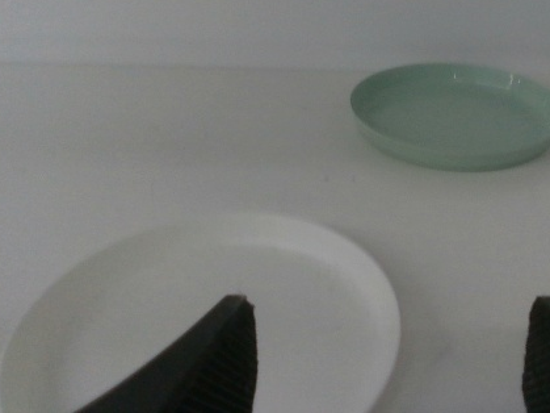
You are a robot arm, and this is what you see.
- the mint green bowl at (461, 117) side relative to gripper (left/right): right
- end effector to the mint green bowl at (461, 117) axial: 16.6 inches
